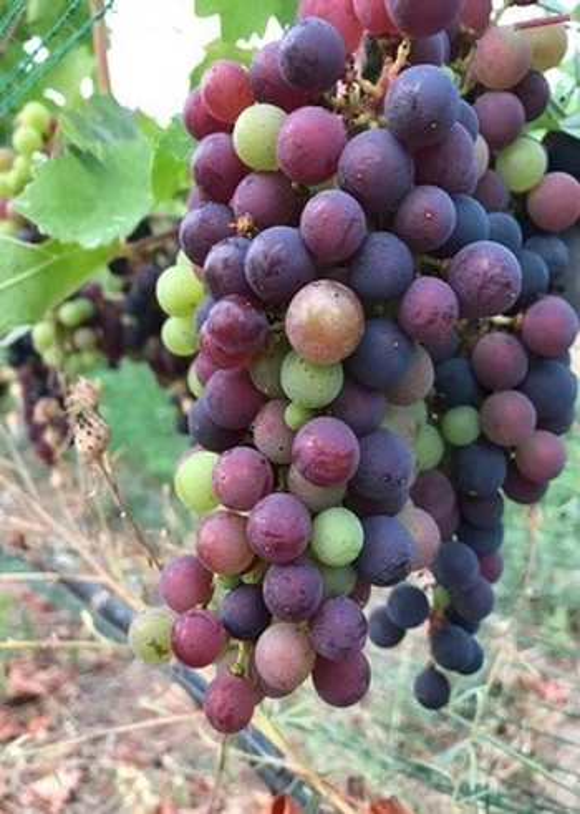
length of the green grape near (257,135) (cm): 1.3
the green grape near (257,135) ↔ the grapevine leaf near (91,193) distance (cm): 14.6
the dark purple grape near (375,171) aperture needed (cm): 1.4
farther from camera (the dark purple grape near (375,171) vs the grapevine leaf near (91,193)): grapevine leaf
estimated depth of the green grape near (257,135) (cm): 31.5
